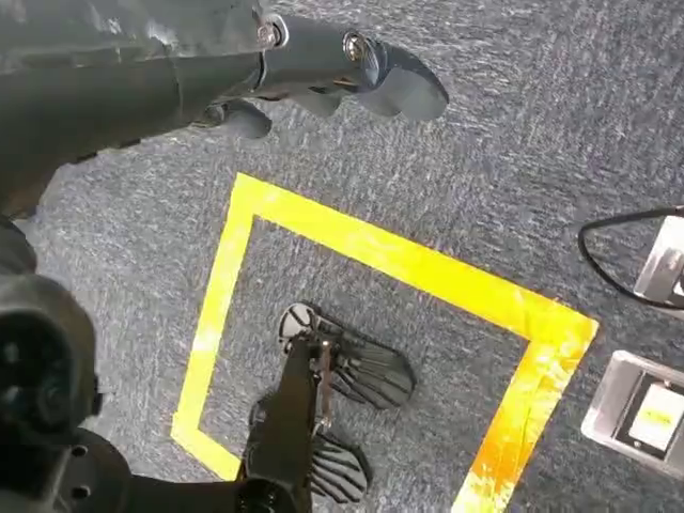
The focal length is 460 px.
| point (399, 153) depth from viewpoint | 0.670 m |
| range to point (652, 173) | 0.524 m |
| range to point (625, 111) | 0.531 m |
| distance camera to point (603, 127) | 0.544 m |
| spatial distance point (399, 153) to point (609, 96) | 0.267 m |
